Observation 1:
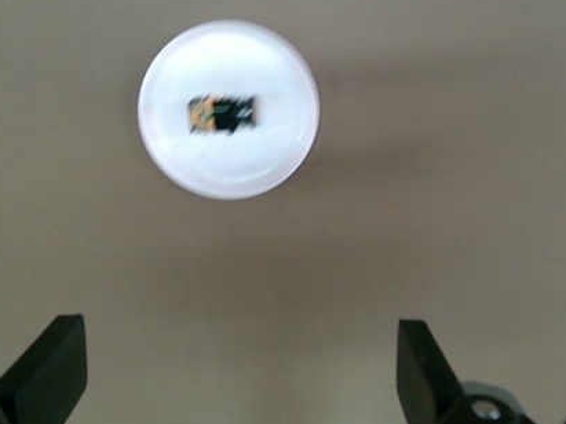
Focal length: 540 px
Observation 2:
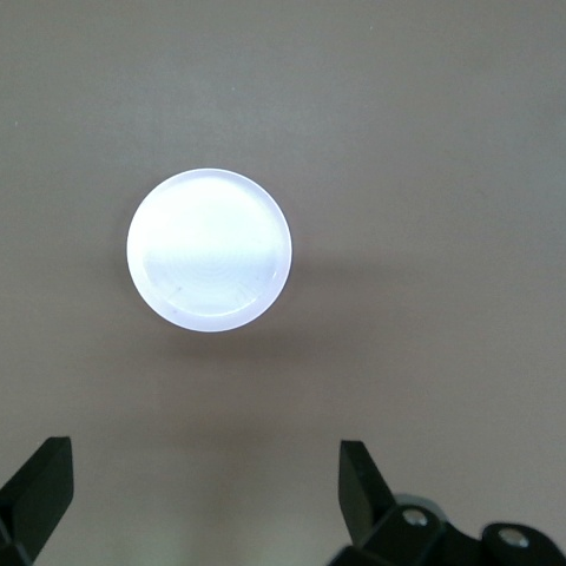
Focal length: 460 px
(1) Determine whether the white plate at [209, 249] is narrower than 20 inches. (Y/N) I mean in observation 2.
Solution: Y.
